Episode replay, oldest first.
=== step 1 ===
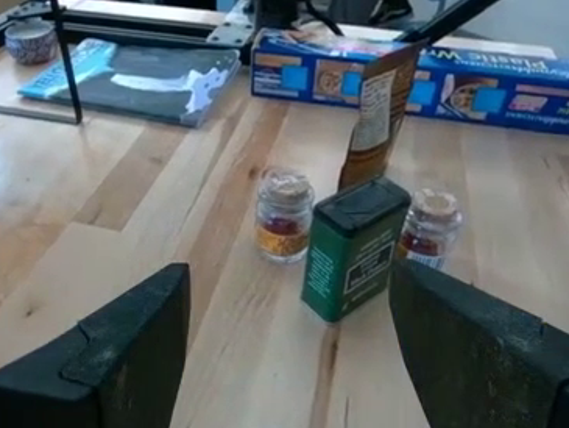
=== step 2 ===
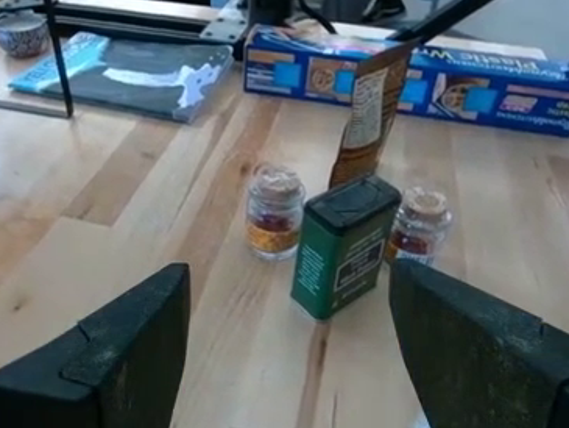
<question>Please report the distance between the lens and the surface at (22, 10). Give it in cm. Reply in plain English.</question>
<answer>It's roughly 64.2 centimetres from the lens.</answer>
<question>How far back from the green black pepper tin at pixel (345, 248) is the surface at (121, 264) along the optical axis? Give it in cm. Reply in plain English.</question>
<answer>5.7 centimetres behind.</answer>
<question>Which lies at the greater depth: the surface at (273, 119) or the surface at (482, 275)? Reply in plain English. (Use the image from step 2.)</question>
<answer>The more distant is the surface at (273, 119).</answer>
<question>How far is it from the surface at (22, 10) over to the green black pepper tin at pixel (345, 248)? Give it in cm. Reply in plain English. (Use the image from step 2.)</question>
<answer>Just about 59.9 centimetres.</answer>
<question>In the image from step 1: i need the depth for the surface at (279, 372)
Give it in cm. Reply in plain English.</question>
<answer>About 30.3 centimetres.</answer>
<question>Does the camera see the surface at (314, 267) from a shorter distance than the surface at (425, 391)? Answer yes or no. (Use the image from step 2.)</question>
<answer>no</answer>
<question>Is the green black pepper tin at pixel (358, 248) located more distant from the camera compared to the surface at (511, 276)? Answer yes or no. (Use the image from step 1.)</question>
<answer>no</answer>
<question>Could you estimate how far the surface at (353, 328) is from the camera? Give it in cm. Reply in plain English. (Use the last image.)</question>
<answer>Estimated at 33.2 centimetres.</answer>
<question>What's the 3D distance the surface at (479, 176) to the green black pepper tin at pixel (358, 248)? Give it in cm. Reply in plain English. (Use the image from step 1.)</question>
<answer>They're about 23.0 centimetres apart.</answer>
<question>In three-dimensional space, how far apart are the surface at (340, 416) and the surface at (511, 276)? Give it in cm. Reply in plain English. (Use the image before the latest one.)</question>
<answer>About 17.4 centimetres apart.</answer>
